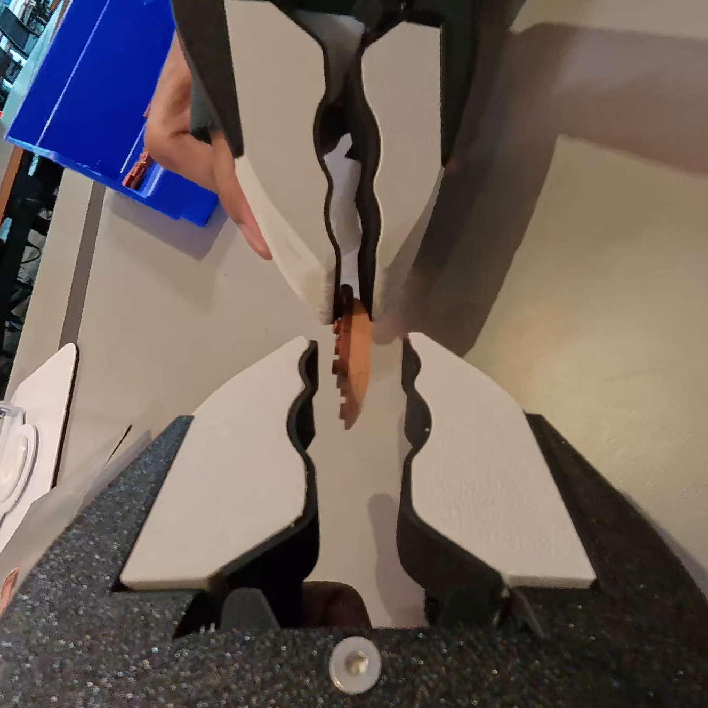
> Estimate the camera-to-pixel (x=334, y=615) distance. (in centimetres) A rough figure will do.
11
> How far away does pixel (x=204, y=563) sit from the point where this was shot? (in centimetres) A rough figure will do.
6
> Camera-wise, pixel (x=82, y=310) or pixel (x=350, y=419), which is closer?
pixel (x=350, y=419)
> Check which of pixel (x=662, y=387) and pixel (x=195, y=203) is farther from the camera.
pixel (x=195, y=203)
